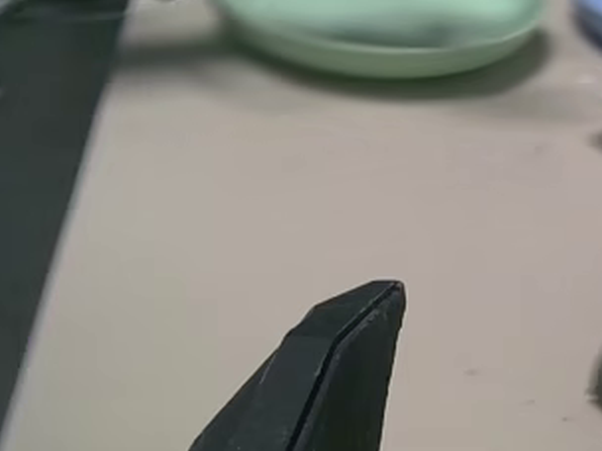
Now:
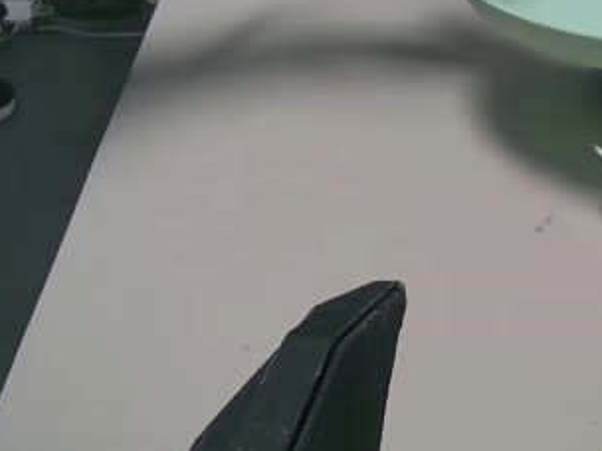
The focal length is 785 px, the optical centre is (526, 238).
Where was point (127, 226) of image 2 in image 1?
[136, 171]
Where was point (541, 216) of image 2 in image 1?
[529, 148]
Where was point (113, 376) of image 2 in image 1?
[138, 302]
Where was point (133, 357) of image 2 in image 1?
[154, 285]
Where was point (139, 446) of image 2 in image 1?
[169, 360]
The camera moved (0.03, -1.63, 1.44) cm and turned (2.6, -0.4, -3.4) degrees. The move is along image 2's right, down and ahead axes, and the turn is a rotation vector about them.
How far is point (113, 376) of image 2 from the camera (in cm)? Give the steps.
Same point in image 1: (138, 302)
Lens distortion: small
With the camera's turn undone = (138, 302) rotated by (-2.6, 0.4, 3.4) degrees = (139, 315)
Disparity in y = 315 - 376 = -61 px
Pixels from centre = 315 - 238 = 77 px
Depth = (focal length * move down - pixels from centre * move ahead) / disparity = (785 * (-1.63) - 77 * 1.44) / (-61) = (-1279.55 - 110.88) / (-61) = -1390.43 / (-61) = 22.8 cm
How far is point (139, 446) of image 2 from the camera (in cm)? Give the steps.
Same point in image 1: (169, 360)
Lens distortion: small
With the camera's turn undone = (169, 360) rotated by (-2.6, 0.4, 3.4) degrees = (165, 375)
Disparity in y = 375 - 446 = -71 px
Pixels from centre = 375 - 238 = 137 px
Depth = (focal length * move down - pixels from centre * move ahead) / disparity = (785 * (-1.63) - 137 * 1.44) / (-71) = (-1279.55 - 197.28) / (-71) = -1476.83 / (-71) = 20.8 cm
